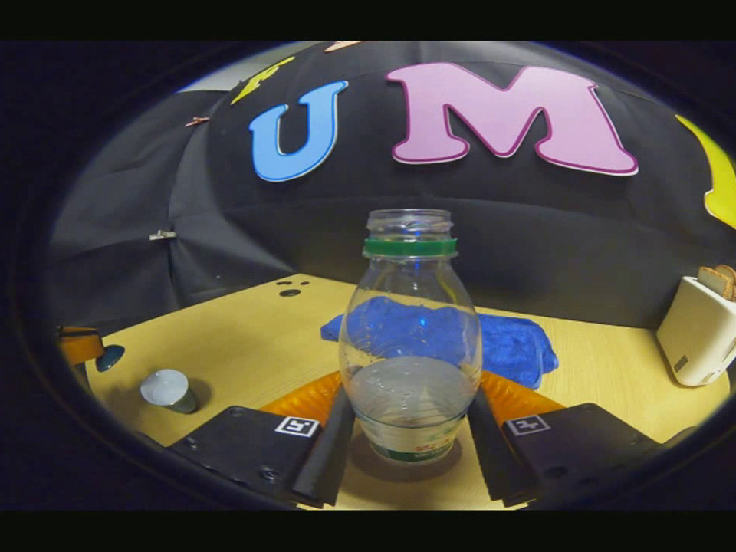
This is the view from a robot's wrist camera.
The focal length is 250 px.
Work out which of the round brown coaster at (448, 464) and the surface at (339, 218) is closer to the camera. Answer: The round brown coaster at (448, 464).
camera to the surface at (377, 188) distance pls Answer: 415 millimetres.
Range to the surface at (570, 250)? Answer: 273 millimetres.
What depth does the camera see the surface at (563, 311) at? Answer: 326 millimetres.
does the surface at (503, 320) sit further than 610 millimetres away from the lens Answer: No.
